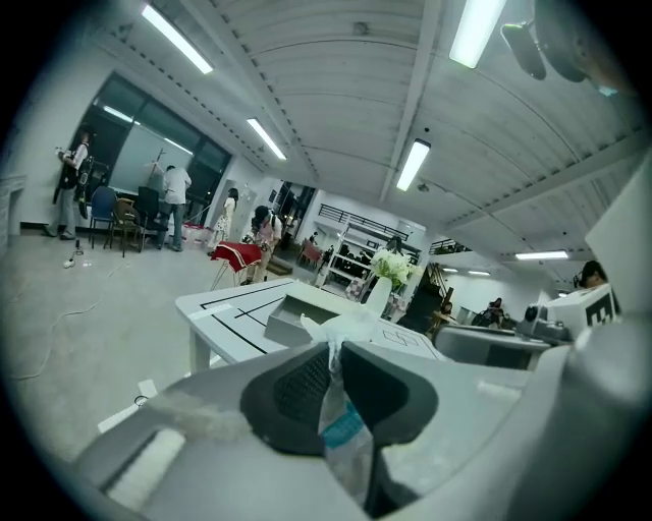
From this vantage point, how far off is the box at (289, 328) in centimetres? Don't use digits.
twenty-seven centimetres
Which lies at a shorter distance from the camera: point (425, 323) or point (372, 137)?
point (372, 137)
Does point (230, 321) appear deeper in the image than point (331, 163)? Yes or no?
no
Camera distance of point (237, 165) in centimetres? Don't use digits.
three hundred nineteen centimetres
Which one is farther, camera-wise: point (193, 261) or point (424, 203)?
point (424, 203)
In the actual world, point (237, 165) is how far from point (425, 323) in centimetres? Don't use digits.
five hundred thirty centimetres
